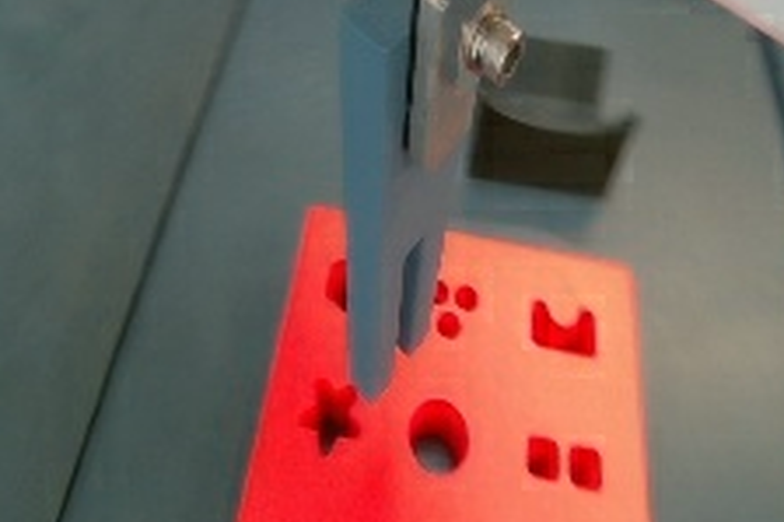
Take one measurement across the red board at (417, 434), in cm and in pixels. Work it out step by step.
Physical size ≈ 23.0 cm
Endpoints: (260, 434), (642, 434)
Size in pixels = 642 − 260 = 382 px
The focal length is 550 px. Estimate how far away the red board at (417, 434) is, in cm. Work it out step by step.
Depth = focal length × physical size / size in pixels = 550 × 23.0 / 382 = 33.1 cm
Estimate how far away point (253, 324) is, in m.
0.42
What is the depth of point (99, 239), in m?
0.41
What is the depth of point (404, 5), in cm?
12.6
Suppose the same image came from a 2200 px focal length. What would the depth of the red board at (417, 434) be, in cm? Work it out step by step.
Depth = focal length × physical size / size in pixels = 2200 × 23.0 / 382 = 132.5 cm
